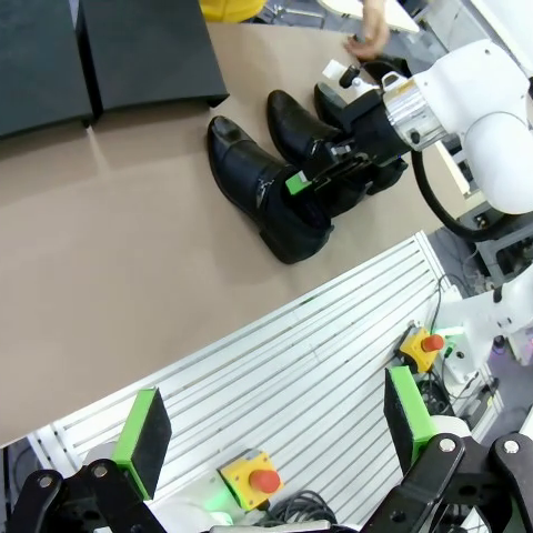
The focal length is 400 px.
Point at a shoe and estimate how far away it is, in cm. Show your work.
Pixel: (293, 224)
Edge pixels: (239, 207), (288, 166)
Size in pixels = √((288 - 239)² + (207 - 166)²) = 64 px
Actual size ≈ 9.7 cm
Depth = focal length × actual size / size in pixels = 400 × 9.7 / 64 = 60.6 cm
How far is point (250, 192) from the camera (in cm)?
58.6
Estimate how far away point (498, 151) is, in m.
0.39
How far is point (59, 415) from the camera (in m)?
0.41
